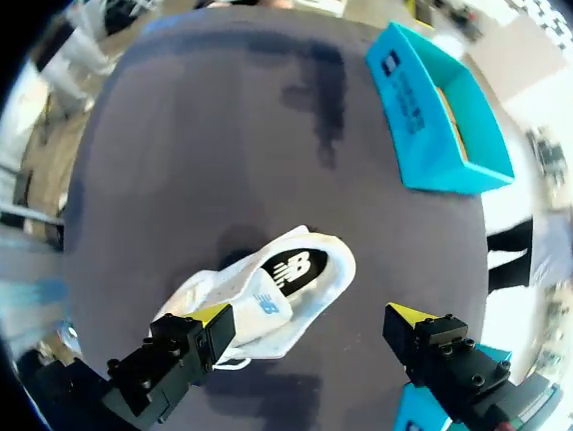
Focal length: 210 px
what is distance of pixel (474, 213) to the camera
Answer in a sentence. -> The range from the camera to pixel (474, 213) is 37.8 centimeters.
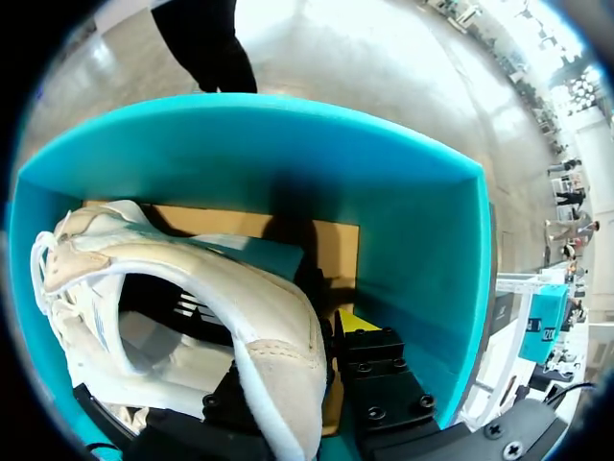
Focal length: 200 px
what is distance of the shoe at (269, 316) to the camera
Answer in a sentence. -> The range from the camera to the shoe at (269, 316) is 7.0 centimeters.
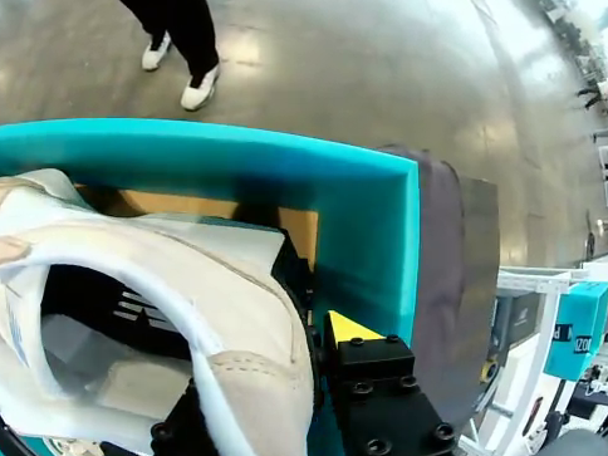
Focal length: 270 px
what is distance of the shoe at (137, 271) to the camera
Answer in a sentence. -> The range from the camera to the shoe at (137, 271) is 6.9 centimeters.
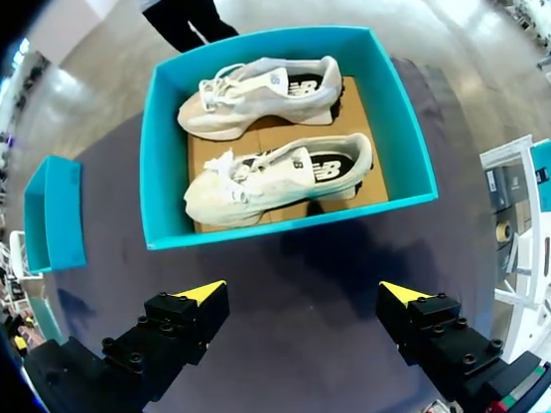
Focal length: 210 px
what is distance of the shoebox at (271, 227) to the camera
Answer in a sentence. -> The range from the camera to the shoebox at (271, 227) is 21.5 centimeters.
